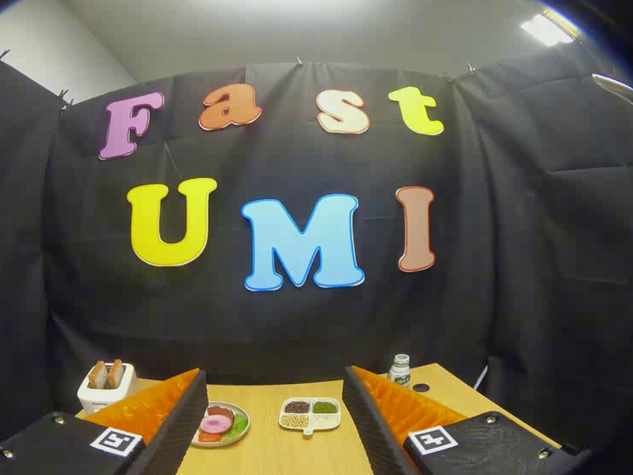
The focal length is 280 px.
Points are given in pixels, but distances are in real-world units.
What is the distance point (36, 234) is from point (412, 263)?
129.0cm

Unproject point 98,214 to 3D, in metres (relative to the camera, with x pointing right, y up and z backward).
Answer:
(-0.684, 0.105, -0.699)

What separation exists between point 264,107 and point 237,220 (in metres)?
0.44

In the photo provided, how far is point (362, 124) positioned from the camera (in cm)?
86.1

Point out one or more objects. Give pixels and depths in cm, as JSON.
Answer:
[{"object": "small bottle", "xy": [400, 368], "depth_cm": 61.0}, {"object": "white toaster", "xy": [105, 385], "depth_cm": 34.9}, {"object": "divided white dish", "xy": [309, 413], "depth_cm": 55.8}]

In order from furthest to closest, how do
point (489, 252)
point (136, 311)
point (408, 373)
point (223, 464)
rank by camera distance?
point (489, 252)
point (136, 311)
point (408, 373)
point (223, 464)

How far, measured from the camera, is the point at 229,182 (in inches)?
30.79

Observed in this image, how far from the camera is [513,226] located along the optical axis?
2.796ft

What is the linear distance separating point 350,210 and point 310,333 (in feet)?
1.43

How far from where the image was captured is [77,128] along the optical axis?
27.28 inches

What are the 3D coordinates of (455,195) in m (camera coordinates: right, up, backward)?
(0.495, 0.178, -0.905)

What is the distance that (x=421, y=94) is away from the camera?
0.92m

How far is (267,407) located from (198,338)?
0.31 meters

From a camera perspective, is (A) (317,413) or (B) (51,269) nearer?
(A) (317,413)

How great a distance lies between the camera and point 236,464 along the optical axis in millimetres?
340

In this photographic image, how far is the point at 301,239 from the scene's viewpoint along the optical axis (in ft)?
2.62

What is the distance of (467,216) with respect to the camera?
2.937 feet

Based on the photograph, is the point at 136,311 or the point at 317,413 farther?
the point at 136,311
